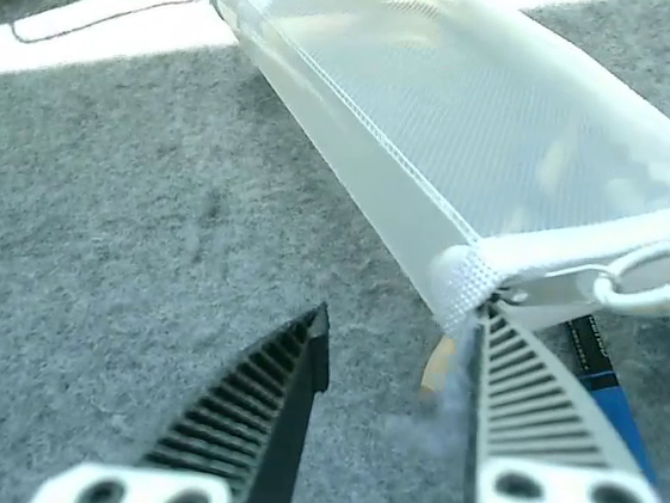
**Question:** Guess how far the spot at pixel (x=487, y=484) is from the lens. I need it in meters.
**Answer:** 0.072 m, roughly.

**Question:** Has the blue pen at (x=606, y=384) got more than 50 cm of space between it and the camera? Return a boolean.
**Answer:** False

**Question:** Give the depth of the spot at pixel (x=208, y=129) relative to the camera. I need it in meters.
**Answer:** I'd say 0.275 m.

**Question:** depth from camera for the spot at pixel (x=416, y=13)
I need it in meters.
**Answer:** It's roughly 0.270 m from the lens.

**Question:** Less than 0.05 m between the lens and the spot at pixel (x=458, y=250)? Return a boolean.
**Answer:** False

